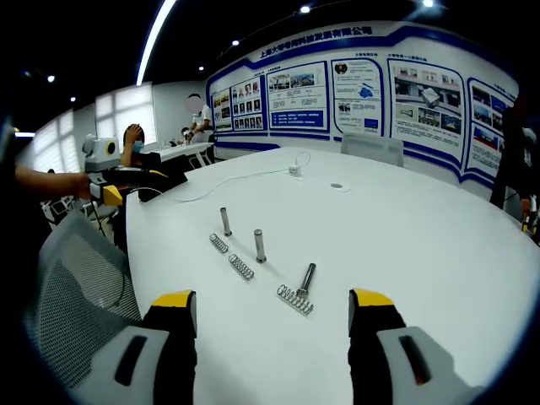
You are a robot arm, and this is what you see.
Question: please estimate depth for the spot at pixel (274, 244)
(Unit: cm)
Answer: Roughly 31.6 centimetres

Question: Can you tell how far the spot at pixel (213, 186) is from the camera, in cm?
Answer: Roughly 60.1 centimetres

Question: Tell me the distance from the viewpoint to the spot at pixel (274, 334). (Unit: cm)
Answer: Roughly 16.7 centimetres

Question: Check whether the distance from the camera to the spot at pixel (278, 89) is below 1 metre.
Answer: No

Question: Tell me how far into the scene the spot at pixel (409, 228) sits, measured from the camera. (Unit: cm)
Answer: Roughly 31.9 centimetres

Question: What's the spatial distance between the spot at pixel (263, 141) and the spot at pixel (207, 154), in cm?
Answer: Roughly 115.5 centimetres

